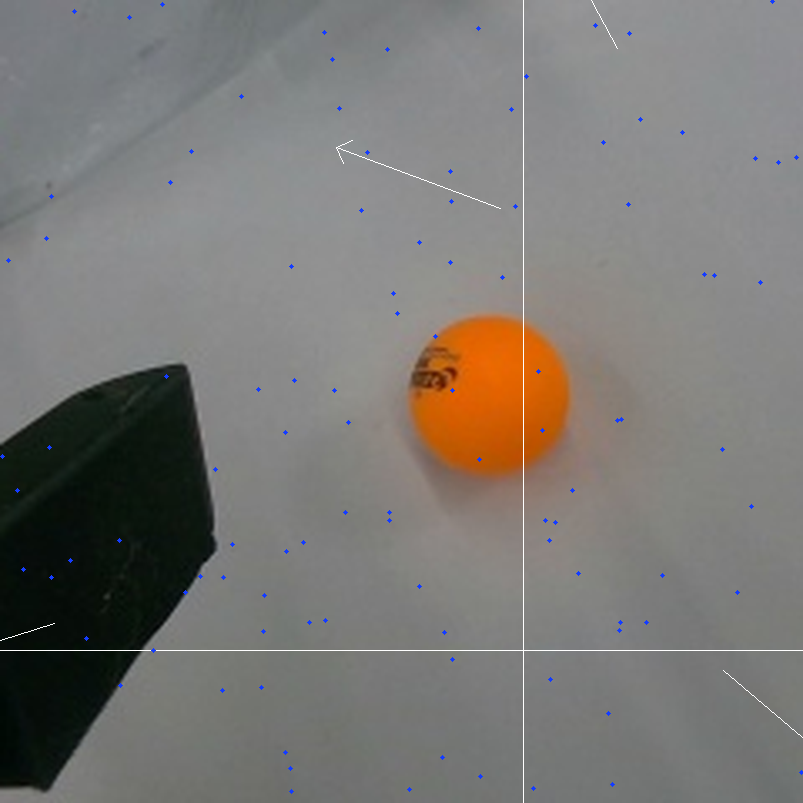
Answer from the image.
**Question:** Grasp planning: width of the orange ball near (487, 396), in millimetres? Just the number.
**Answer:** 38

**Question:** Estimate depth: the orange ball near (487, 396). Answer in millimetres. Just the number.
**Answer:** 167

